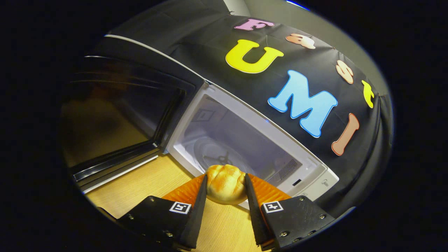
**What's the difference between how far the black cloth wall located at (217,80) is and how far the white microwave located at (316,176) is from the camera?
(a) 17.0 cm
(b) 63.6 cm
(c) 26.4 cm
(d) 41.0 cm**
d

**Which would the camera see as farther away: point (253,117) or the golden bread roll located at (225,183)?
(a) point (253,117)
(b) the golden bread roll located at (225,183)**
a

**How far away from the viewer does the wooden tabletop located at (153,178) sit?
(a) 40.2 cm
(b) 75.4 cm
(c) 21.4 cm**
c

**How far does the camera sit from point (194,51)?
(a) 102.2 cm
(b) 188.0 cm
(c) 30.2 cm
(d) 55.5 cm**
d

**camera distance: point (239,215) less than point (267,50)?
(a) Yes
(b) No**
a

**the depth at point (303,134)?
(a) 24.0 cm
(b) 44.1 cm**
b

